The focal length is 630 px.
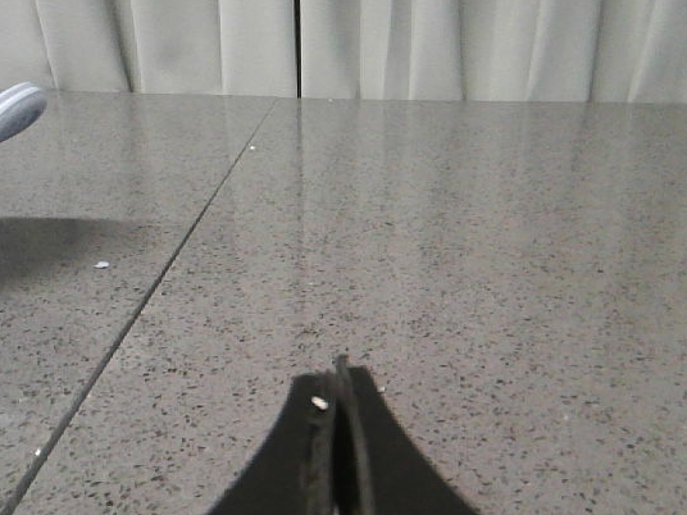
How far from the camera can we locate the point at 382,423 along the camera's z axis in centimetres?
9.3

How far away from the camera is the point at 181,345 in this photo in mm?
281

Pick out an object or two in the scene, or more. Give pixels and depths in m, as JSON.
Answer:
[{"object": "small white fleck", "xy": [103, 264], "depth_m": 0.348}]

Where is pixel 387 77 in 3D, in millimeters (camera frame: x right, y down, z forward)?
(50, -204, 717)

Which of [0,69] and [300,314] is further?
[0,69]

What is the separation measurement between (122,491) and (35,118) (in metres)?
0.216

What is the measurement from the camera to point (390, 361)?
27.4 cm

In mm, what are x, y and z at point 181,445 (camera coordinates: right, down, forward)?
(-58, 67, 226)

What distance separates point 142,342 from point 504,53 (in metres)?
0.564

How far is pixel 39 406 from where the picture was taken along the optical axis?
0.799 feet

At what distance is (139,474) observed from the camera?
0.702 feet

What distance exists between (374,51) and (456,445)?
0.564 metres

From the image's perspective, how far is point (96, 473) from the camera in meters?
0.214

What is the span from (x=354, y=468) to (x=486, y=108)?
2.169 ft

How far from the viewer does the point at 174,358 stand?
0.272 meters

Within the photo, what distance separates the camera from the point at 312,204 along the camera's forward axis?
433 millimetres

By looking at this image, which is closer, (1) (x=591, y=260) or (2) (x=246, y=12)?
(1) (x=591, y=260)

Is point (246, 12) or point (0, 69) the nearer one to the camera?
point (246, 12)
